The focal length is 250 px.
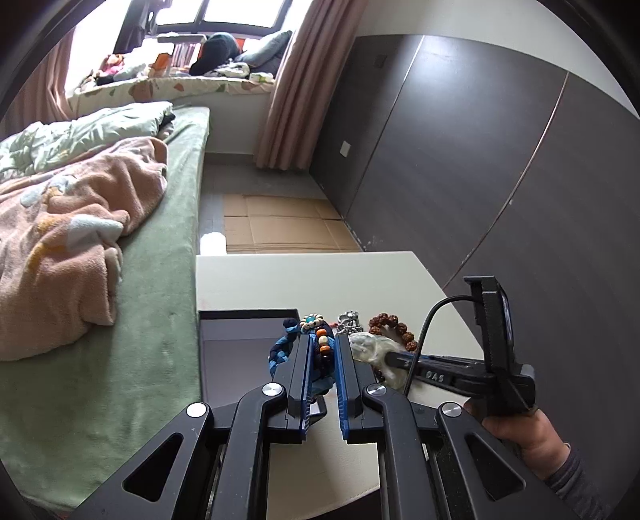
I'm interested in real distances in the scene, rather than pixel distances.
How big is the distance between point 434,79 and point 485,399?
1.140 meters

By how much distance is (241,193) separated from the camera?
4.432ft

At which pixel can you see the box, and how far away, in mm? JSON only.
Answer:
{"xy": [240, 340], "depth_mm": 266}

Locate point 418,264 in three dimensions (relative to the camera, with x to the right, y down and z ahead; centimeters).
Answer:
(20.5, -2.8, 49.8)

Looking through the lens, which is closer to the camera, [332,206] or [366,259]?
[366,259]

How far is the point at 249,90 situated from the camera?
1.216 meters

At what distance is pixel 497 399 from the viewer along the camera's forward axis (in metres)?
0.143

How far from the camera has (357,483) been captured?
0.604 ft

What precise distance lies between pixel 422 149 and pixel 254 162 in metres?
1.198

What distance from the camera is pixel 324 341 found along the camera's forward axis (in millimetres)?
118

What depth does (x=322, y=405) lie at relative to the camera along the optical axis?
194 mm

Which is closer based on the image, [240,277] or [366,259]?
[240,277]

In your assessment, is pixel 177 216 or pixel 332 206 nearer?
pixel 177 216

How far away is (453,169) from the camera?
0.744 m

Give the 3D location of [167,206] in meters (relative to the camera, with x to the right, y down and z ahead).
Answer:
(-0.303, -0.140, 0.399)

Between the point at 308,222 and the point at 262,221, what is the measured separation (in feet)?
0.835

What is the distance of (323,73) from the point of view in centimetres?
118.9

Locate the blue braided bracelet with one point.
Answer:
(282, 352)

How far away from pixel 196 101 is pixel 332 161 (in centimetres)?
102.4
